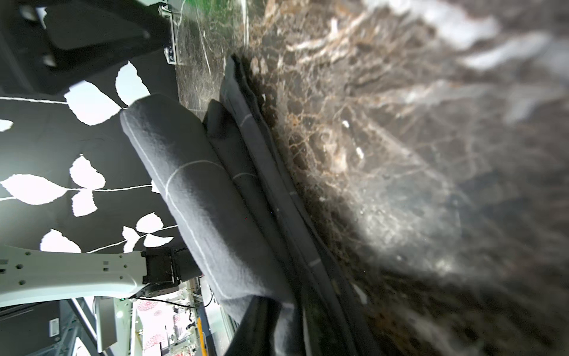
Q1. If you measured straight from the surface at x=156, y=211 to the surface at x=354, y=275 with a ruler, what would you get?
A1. 68.9 cm

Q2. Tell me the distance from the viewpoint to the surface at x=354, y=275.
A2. 8.7 cm

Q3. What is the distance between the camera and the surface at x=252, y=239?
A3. 9.5 cm

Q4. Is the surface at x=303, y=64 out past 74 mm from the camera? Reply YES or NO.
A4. YES

